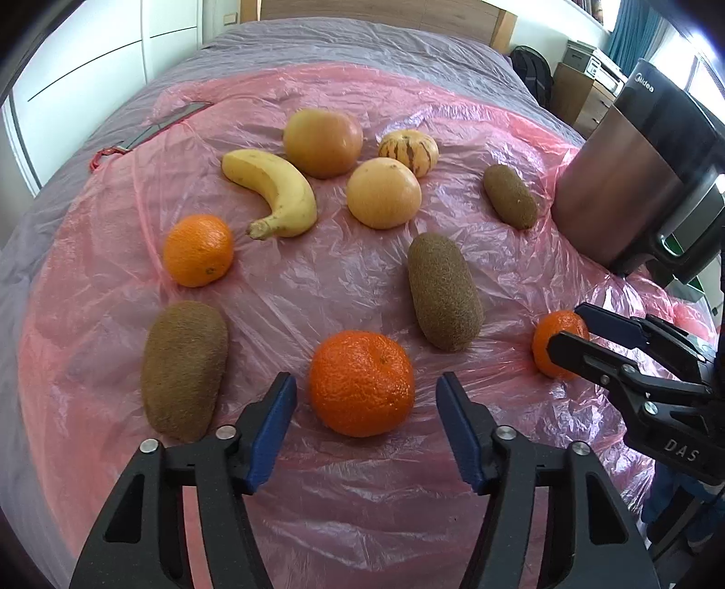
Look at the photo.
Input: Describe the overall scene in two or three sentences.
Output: Assorted fruit, including a banana, kiwis and orange citrus, is spread out on a translucent pink plastic sheet over a grey cloth-covered surface. The open jaws of a black gripper reach in from the bottom, on either side of an orange fruit. Another black gripper and a dark metallic kettle or pitcher are at the right, with white cabinets and some furniture in the background.
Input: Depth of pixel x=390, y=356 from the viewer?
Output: 11.2 cm
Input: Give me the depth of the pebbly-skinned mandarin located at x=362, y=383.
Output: 10.2 cm
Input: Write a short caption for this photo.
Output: Robot gripper reaching for fruit on pink plastic
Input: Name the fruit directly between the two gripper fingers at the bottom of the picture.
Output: An orange mandarin
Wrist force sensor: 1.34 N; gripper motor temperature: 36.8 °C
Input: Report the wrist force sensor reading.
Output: 1.34 N
